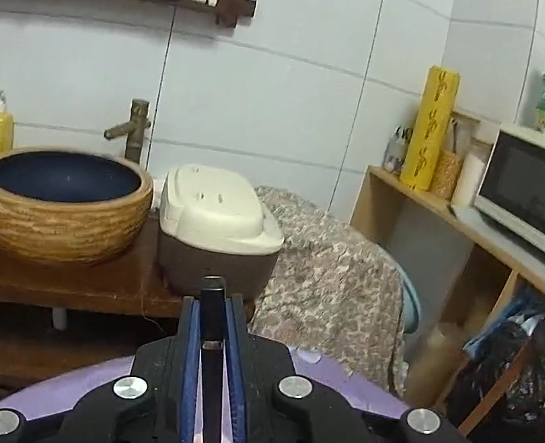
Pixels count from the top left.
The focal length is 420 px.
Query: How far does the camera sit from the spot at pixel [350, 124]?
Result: about 124.0 centimeters
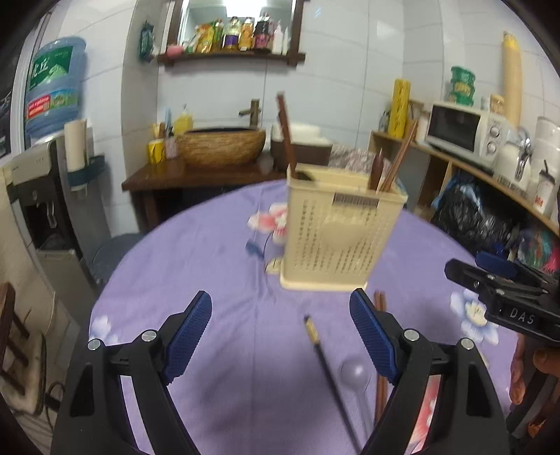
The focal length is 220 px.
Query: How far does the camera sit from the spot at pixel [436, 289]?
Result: about 30.0 centimeters
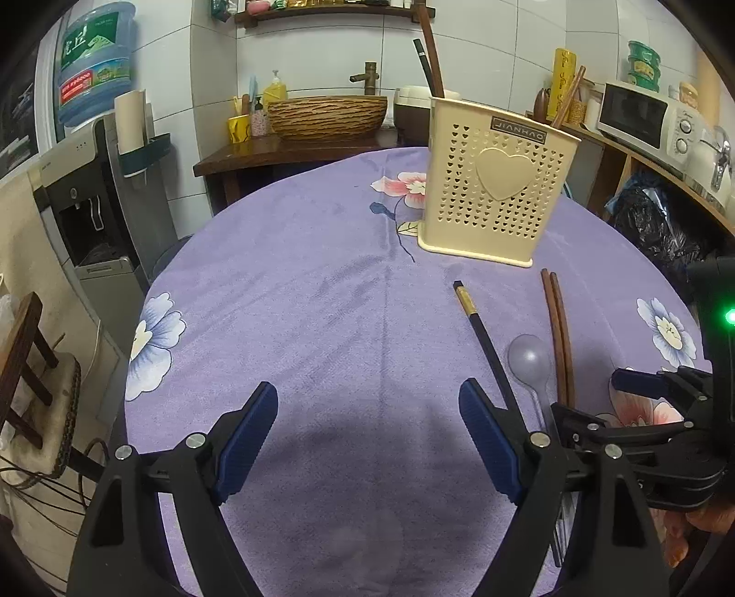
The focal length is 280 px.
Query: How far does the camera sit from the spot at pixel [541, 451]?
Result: about 6.3 centimeters
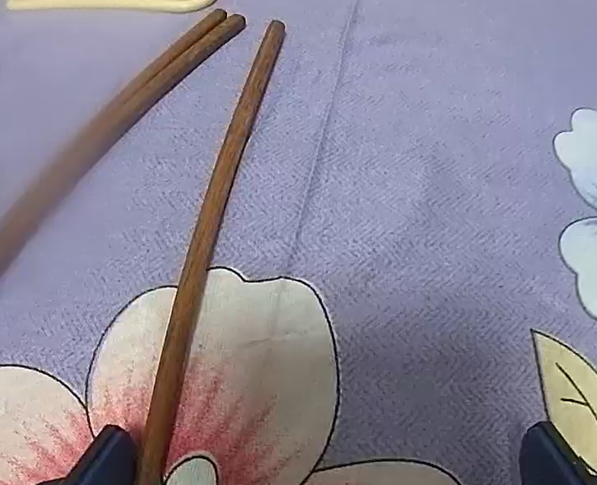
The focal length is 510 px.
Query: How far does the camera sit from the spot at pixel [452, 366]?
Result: about 12.7 centimeters
